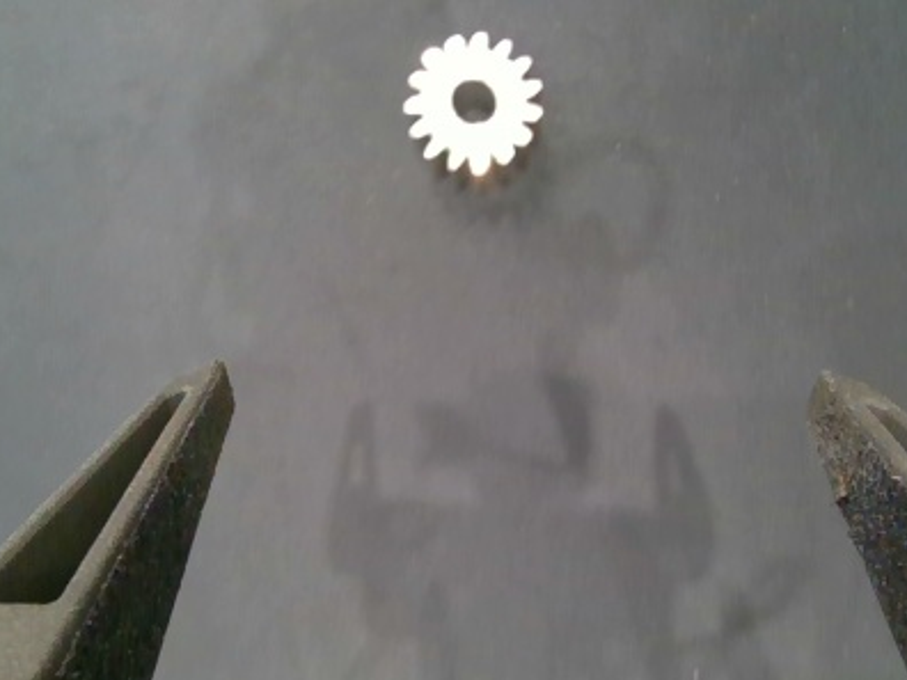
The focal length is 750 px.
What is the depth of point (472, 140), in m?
0.232
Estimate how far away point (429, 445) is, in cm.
26.4
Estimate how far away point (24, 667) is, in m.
0.069
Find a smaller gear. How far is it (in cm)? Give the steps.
Location: (475, 111)
Edges: (453, 171), (489, 48)
Size in the image = √((489 - 453)² + (171 - 48)²) = 128 px
True size ≈ 4.0 cm
Distance = focal length × true size / size in the image = 750 × 4.0 / 128 = 23.4 cm
